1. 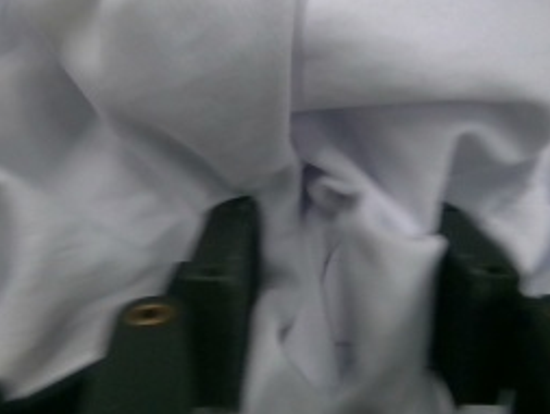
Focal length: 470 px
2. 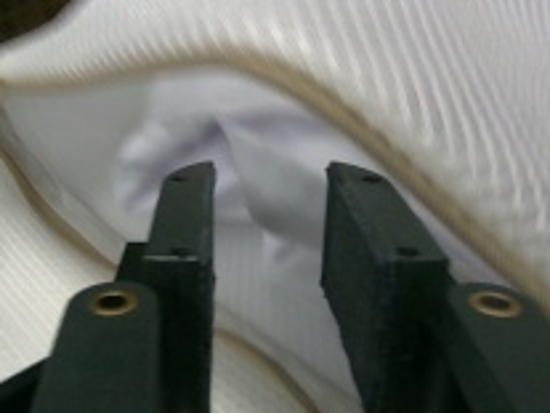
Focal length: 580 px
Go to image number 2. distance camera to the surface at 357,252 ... 0.08 m
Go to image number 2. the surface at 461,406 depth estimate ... 0.07 m
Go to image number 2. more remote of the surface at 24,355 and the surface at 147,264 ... The surface at 24,355
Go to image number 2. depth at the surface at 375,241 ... 0.08 m
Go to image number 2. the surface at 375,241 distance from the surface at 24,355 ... 0.14 m
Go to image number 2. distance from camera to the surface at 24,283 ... 0.18 m
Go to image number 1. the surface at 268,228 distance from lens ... 0.10 m
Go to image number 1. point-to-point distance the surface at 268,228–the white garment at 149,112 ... 0.03 m
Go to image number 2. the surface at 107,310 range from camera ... 0.07 m
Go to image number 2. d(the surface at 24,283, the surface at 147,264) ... 0.12 m
